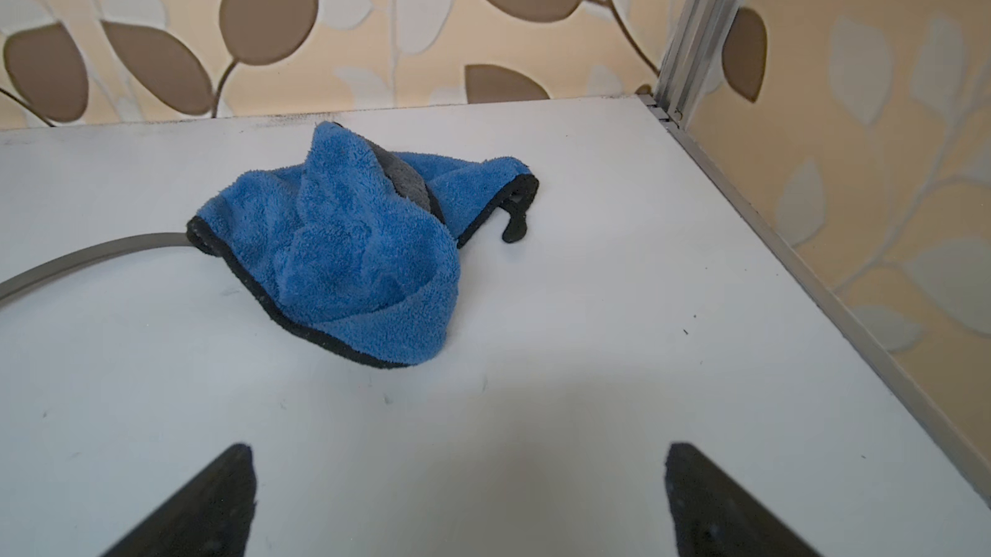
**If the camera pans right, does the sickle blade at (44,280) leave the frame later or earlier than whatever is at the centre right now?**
Earlier.

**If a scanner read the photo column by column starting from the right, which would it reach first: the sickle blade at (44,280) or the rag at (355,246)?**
The rag.

